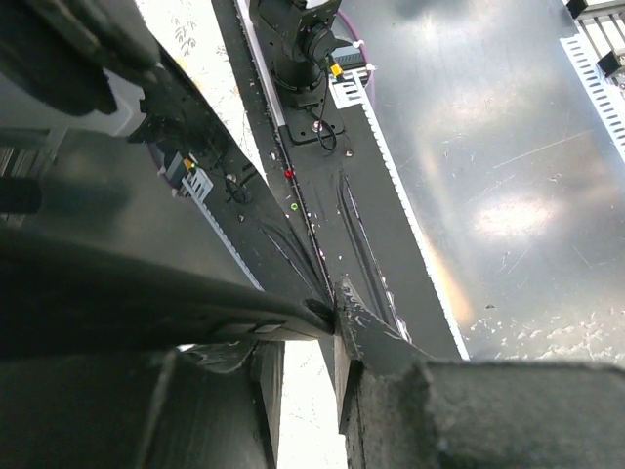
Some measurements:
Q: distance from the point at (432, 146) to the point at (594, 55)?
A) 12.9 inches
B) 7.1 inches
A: A
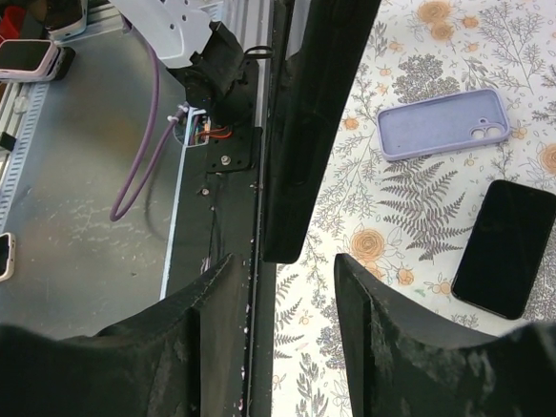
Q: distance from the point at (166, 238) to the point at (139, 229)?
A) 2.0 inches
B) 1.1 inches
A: A
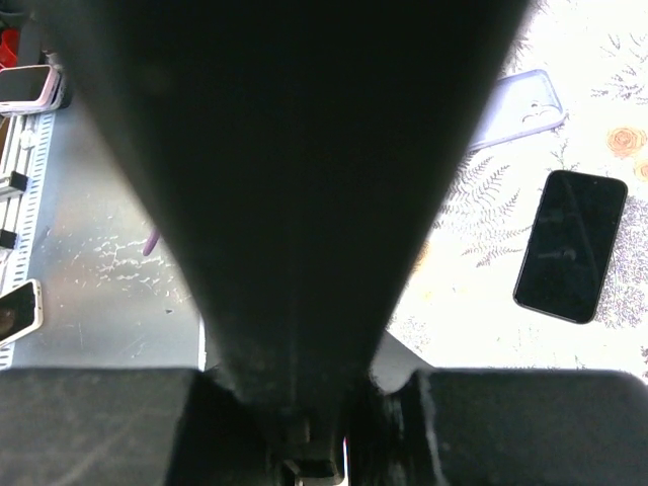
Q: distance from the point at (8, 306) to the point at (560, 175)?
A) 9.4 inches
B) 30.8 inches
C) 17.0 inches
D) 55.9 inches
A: B
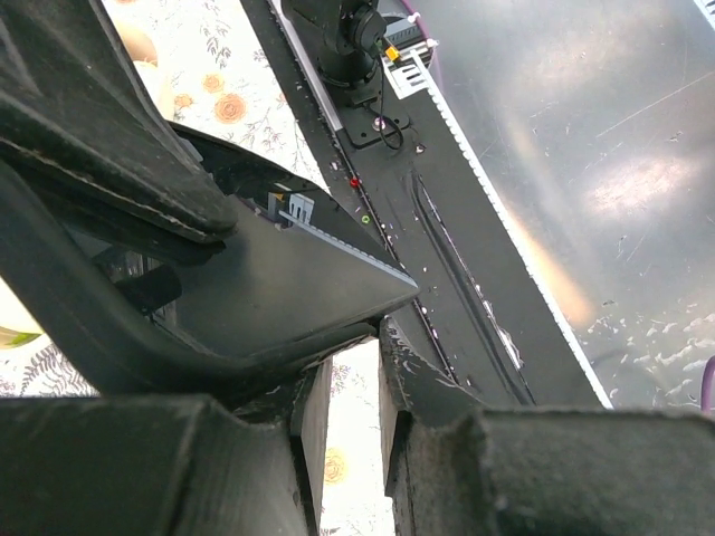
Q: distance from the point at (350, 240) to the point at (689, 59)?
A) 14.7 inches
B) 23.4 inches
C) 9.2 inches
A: B
